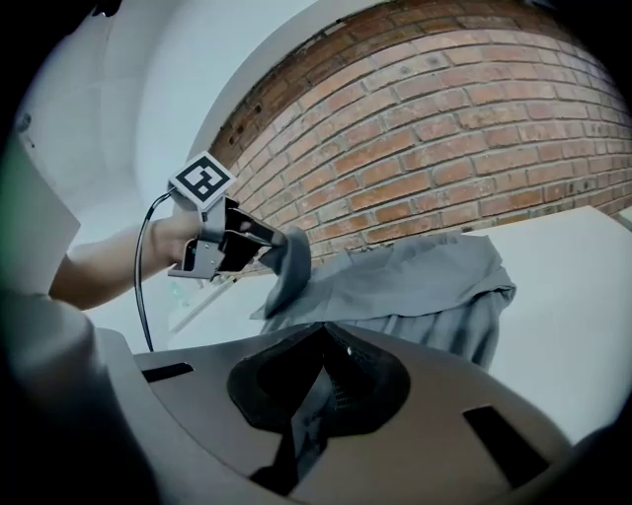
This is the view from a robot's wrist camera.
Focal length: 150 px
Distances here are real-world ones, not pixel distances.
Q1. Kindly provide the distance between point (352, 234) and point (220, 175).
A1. Roughly 41.1 centimeters.

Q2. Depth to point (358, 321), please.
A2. Maybe 22.4 centimeters.

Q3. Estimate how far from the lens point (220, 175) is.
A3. Close to 15.9 centimeters.

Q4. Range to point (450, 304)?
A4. 15.2 centimeters, roughly.

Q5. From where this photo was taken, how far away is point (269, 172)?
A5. Point (269, 172) sits about 50.4 centimeters away.

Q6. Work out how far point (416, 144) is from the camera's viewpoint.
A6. It's roughly 29.3 centimeters from the lens.

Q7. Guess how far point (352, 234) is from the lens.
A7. Depth: 49.8 centimeters.

